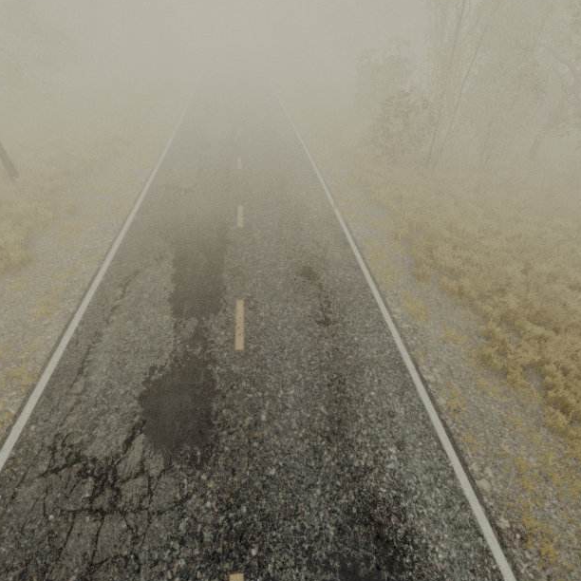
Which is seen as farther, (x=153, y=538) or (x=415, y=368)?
(x=415, y=368)

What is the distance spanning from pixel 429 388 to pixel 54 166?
1600cm

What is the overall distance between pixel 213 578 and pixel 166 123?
21546mm

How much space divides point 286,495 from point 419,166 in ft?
54.9

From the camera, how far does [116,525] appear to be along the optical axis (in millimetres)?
4179

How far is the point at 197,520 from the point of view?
4.25 meters

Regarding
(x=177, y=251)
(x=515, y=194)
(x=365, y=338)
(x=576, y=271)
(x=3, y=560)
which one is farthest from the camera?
(x=515, y=194)

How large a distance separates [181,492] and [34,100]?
1032 inches

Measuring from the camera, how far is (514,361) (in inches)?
263

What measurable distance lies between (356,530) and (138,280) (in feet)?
23.3

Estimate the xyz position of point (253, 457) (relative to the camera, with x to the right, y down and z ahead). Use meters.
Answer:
(-0.60, 2.67, 4.88)

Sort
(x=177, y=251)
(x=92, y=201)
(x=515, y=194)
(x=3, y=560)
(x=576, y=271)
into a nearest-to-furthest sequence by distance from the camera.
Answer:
1. (x=3, y=560)
2. (x=177, y=251)
3. (x=576, y=271)
4. (x=92, y=201)
5. (x=515, y=194)

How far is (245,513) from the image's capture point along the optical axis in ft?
14.2

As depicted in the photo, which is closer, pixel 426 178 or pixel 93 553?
pixel 93 553

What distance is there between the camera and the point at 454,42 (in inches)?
455

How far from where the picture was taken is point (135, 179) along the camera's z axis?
12.8m

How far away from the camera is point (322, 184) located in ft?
43.8

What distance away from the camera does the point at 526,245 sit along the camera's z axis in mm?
10202

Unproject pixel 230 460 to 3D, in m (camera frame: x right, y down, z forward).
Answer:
(-0.95, 2.70, 4.82)

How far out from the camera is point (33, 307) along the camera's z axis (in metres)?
7.34

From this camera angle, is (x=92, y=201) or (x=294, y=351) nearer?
(x=294, y=351)

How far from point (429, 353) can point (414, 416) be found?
183cm
